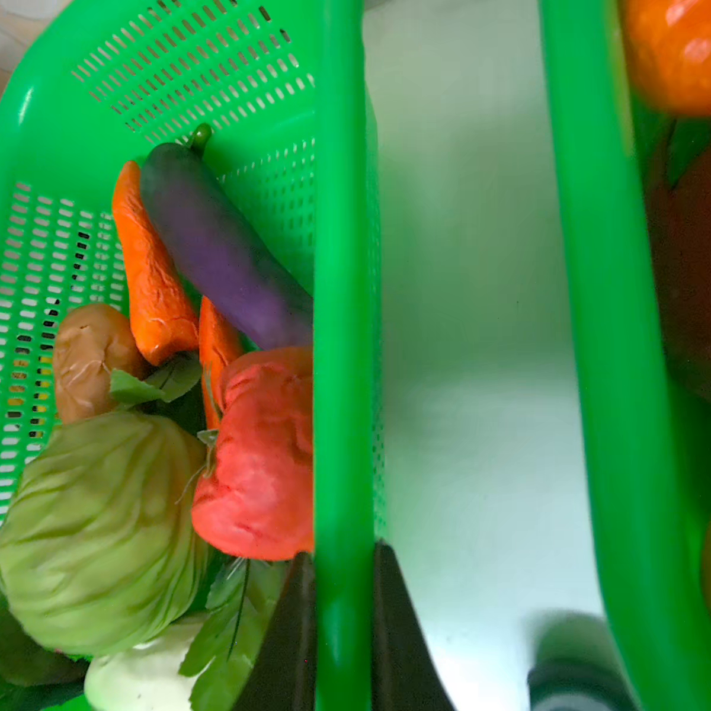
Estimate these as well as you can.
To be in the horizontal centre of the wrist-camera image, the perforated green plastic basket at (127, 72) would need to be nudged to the right.
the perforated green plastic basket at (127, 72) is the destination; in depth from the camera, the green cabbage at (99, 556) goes farther
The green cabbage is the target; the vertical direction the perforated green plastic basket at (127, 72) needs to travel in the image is down.
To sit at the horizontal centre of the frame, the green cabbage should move right.
